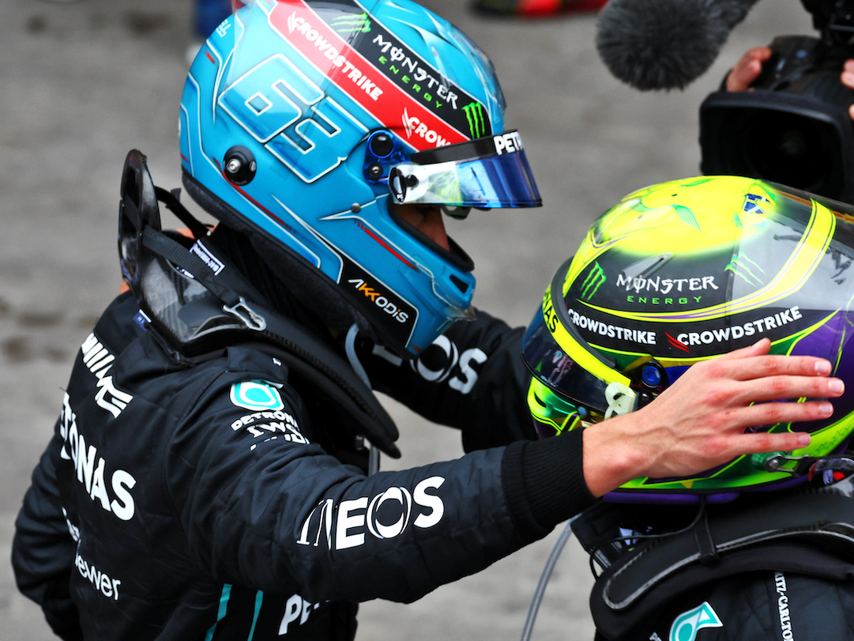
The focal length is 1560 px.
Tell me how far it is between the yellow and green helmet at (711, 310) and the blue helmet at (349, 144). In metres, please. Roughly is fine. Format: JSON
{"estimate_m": 0.3}
